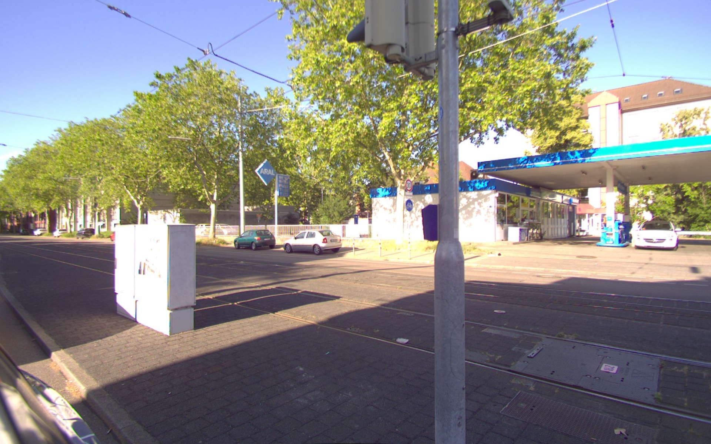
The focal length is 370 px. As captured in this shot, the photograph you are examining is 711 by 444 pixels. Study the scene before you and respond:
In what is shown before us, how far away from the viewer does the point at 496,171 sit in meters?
22.7

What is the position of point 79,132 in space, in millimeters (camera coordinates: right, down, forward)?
(-34952, -11126, 47816)

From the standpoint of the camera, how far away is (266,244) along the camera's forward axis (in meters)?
25.7

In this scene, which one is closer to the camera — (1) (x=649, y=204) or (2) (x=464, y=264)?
(2) (x=464, y=264)

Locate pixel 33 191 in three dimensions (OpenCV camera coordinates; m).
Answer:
(-51.80, -4.58, 60.42)

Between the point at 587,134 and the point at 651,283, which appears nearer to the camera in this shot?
the point at 651,283

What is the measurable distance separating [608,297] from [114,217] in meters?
73.1

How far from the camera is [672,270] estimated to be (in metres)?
11.8

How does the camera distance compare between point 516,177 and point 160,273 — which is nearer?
point 160,273

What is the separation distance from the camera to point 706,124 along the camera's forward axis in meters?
41.5

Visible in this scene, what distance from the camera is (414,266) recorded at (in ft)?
45.9

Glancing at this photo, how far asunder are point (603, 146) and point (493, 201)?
123 feet

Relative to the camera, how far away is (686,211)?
43.1 m

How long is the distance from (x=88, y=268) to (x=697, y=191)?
47710 mm

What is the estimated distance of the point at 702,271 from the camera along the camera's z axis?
11505 millimetres

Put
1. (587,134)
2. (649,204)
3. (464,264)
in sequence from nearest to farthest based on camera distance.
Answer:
(464,264), (649,204), (587,134)

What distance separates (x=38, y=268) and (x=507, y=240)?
24.2 metres

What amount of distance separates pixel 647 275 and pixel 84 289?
15.5 metres

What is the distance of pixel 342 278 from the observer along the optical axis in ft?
31.9

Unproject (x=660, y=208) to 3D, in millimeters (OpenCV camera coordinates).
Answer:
(32917, -1235, 39148)

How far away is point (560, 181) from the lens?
27982 millimetres

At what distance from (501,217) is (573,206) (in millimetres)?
22083

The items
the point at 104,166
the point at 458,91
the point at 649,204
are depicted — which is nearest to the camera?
the point at 458,91
